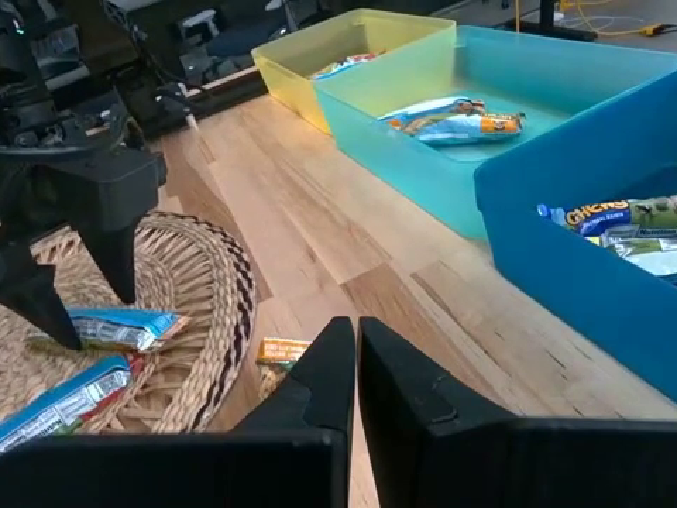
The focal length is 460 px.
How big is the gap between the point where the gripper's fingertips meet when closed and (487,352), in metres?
0.170

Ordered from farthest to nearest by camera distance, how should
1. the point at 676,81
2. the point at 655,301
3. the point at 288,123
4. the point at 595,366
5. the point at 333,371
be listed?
the point at 288,123
the point at 676,81
the point at 595,366
the point at 655,301
the point at 333,371

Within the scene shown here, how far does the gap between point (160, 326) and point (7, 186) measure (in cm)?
12.2

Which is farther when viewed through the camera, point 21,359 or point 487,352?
point 21,359

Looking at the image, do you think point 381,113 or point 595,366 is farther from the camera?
point 381,113

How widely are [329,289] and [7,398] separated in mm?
235

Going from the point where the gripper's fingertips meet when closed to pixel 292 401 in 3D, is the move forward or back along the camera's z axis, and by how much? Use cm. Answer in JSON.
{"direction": "back", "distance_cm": 4.5}

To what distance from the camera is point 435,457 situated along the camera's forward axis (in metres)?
0.056

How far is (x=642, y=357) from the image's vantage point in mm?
220

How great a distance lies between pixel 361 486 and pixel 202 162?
0.447 meters

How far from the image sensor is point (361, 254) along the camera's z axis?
0.347 meters

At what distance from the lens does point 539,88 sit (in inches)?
17.59

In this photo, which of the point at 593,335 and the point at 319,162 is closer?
the point at 593,335

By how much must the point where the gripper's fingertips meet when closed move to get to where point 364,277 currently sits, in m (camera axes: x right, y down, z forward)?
(0.015, -0.002, 0.218)

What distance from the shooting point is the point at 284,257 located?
366 mm

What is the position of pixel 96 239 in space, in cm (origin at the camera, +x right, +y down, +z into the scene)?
(-17.4, -1.1, 31.8)

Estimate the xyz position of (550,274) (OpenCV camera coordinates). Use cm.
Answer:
(11.3, 1.1, 25.2)

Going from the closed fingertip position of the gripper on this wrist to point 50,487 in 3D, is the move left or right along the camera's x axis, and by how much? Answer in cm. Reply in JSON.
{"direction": "left", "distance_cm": 2.6}

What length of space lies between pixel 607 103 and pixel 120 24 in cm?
54.9

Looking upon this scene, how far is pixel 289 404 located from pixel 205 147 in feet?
1.907

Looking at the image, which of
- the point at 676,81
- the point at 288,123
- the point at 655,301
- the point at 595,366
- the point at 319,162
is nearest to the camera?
the point at 655,301

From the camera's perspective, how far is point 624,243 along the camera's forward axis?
25.7 centimetres

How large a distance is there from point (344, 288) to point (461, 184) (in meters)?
0.104

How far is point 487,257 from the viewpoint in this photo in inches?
12.40

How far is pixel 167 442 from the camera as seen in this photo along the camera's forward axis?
34mm

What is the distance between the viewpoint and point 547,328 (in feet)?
0.852

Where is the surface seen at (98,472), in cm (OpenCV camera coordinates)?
(-1.9, 1.7, 3.4)
